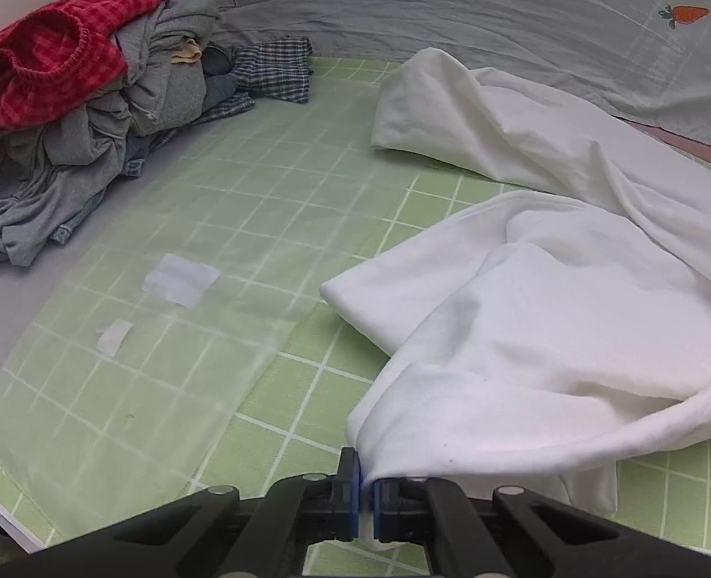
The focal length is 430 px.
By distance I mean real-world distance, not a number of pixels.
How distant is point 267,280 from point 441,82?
237 mm

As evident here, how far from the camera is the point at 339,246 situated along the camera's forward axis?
13.07 inches

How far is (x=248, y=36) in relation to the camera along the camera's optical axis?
0.659 m

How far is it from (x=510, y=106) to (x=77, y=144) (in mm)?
431

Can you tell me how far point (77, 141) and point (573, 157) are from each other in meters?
0.477

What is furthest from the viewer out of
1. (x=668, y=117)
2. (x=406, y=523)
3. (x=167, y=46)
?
(x=668, y=117)

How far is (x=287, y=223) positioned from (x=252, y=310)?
0.302ft

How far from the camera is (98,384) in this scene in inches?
10.15

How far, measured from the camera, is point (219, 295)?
30.4 cm

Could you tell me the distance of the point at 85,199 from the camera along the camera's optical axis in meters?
0.378

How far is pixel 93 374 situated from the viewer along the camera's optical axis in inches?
10.36

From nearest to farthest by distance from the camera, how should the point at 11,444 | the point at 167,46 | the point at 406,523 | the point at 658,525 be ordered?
1. the point at 406,523
2. the point at 658,525
3. the point at 11,444
4. the point at 167,46

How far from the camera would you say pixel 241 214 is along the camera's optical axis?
36.5 cm

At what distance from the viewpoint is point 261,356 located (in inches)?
10.58

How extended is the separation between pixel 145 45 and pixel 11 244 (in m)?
0.248

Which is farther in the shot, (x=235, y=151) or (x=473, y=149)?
(x=235, y=151)

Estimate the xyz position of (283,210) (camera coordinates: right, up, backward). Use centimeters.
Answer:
(-6.2, 6.9, -36.5)

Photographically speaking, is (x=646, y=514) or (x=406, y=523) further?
(x=646, y=514)

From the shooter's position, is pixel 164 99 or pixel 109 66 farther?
pixel 164 99

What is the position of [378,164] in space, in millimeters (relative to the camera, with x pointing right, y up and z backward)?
(22, 121, -407)

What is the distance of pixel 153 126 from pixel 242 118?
0.114 m

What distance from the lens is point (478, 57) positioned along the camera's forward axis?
0.560 m

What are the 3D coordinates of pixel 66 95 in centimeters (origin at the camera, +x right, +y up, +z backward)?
(-28.3, 20.6, -32.9)
